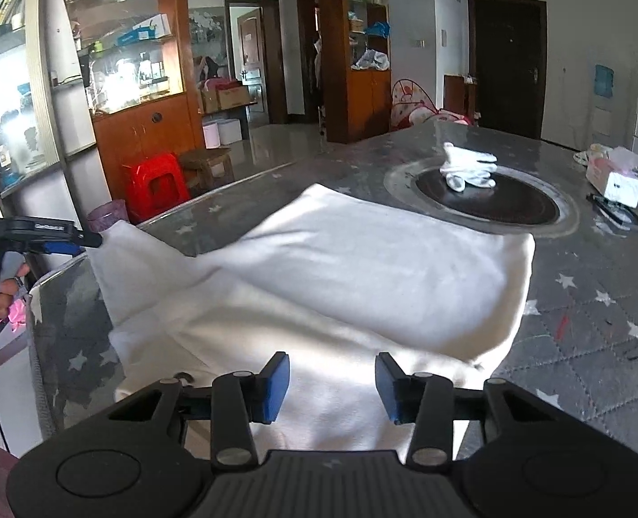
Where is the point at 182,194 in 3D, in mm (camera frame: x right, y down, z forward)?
(-802, -386, 1821)

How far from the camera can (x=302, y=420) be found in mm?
172

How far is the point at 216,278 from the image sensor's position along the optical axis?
10.78 inches

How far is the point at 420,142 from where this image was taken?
730mm

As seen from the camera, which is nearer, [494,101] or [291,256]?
[291,256]

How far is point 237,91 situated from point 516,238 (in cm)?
417.0

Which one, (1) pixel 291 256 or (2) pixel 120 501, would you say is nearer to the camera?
(2) pixel 120 501

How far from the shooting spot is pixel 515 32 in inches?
115.71

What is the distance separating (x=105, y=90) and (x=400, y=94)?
3.106 metres

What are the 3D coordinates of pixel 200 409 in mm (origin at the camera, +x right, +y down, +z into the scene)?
(-33, 40, 80)

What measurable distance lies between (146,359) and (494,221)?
400 mm

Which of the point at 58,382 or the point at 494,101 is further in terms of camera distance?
the point at 494,101

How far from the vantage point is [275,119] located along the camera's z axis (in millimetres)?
4711

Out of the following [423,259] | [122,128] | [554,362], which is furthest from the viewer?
[122,128]

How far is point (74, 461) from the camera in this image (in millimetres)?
42

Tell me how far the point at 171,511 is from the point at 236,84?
4.456 metres

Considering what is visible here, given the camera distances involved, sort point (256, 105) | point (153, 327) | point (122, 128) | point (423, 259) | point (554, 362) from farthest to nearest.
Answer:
point (256, 105), point (122, 128), point (423, 259), point (153, 327), point (554, 362)

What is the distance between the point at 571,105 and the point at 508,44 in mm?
1125

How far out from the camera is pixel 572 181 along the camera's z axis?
1.685 feet

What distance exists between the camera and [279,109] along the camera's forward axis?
4.658 meters

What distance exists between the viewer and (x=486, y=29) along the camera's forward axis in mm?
3184

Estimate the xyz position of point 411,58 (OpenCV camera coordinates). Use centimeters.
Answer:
(103.2, -232.7, 322.0)

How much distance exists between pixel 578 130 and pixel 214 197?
437.6 cm
